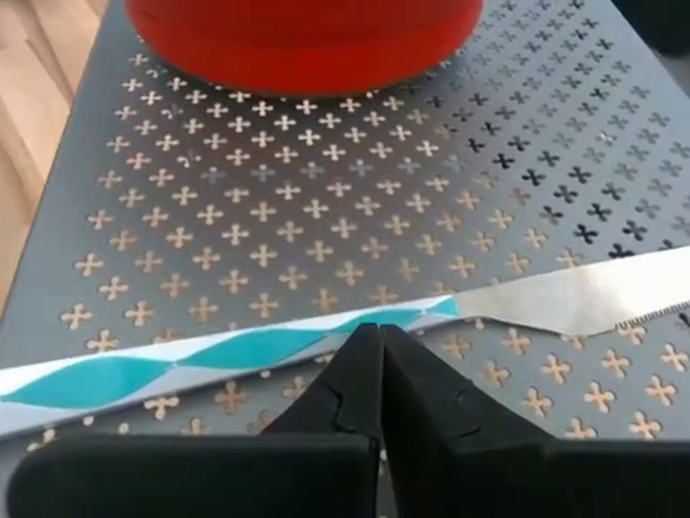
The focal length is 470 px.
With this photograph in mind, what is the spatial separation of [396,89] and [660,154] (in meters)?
0.10

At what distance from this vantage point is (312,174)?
0.15m

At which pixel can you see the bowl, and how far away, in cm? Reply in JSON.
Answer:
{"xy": [302, 41], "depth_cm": 14.7}

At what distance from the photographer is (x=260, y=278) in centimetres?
12.8

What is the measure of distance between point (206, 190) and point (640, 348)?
131mm

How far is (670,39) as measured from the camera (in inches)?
77.30

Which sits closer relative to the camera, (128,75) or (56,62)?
(128,75)

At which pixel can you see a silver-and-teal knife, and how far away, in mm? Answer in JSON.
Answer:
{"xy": [262, 350], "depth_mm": 115}

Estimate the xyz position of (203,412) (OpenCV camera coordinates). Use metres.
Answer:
(-0.033, 0.036, 0.109)

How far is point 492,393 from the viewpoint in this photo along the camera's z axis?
0.371 feet

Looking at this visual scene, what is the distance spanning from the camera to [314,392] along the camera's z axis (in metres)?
0.07

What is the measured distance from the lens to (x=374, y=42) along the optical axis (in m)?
0.15

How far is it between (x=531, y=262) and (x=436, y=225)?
0.03 m

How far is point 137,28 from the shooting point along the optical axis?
16.7cm

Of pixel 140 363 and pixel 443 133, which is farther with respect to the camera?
pixel 443 133

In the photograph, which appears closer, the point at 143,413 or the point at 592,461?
the point at 592,461

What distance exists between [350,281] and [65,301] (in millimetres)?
76

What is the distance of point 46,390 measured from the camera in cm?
10.4

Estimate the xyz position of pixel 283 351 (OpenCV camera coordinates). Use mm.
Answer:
(-15, 23, 115)
